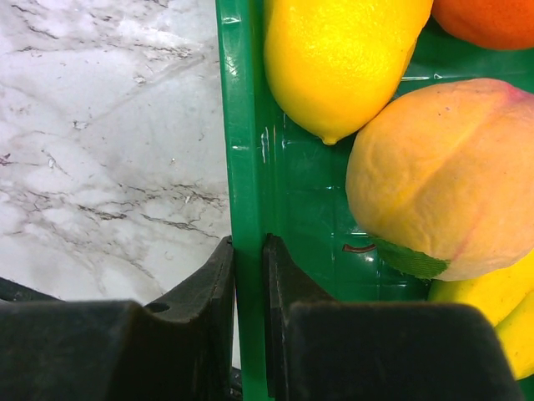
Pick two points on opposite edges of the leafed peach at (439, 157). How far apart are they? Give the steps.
Physical size ≈ 7.4 cm
Endpoints: (439, 84), (439, 279)
Size in pixels = 279 - 84 = 195 px
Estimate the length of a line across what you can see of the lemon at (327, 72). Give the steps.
Physical size ≈ 5.2 cm
Endpoints: (266, 72), (405, 72)
Size in pixels = 405 - 266 = 139 px
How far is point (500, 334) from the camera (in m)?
0.14
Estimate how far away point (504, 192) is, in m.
0.10
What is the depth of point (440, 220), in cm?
10.9
